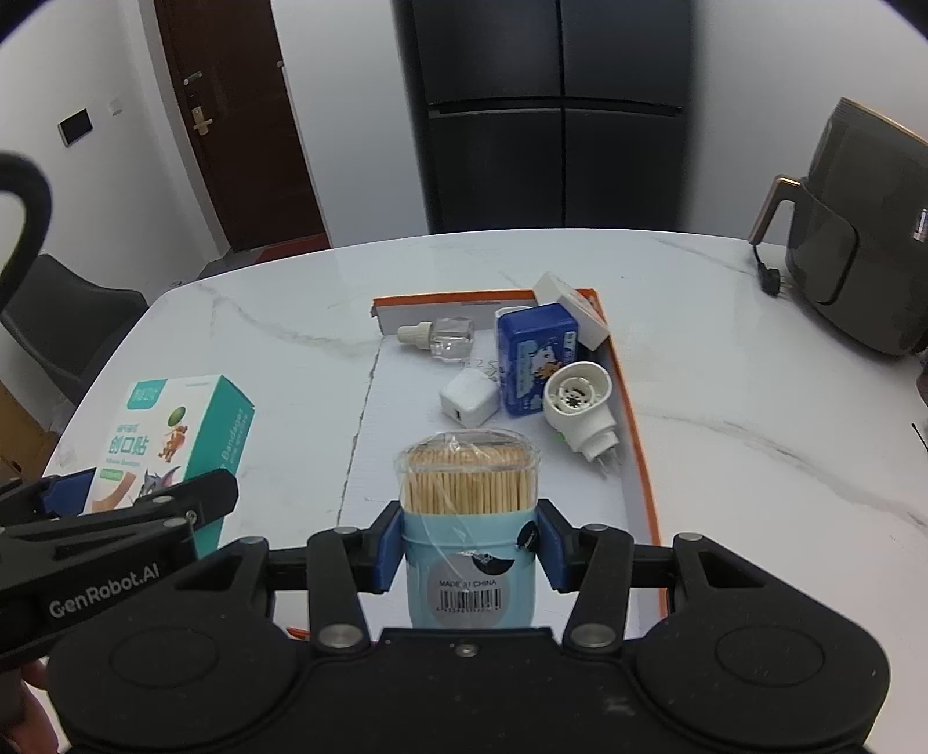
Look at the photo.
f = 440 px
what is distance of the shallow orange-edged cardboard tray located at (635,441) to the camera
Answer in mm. roughly 295 millimetres
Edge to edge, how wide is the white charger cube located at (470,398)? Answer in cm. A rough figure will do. roughly 5 centimetres
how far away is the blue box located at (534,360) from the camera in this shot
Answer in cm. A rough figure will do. roughly 33 centimetres
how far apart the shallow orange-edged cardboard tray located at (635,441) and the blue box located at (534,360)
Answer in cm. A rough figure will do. roughly 10 centimetres
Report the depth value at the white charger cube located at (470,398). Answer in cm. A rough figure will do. roughly 36 centimetres
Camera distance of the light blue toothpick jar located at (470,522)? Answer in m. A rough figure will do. roughly 0.11 metres
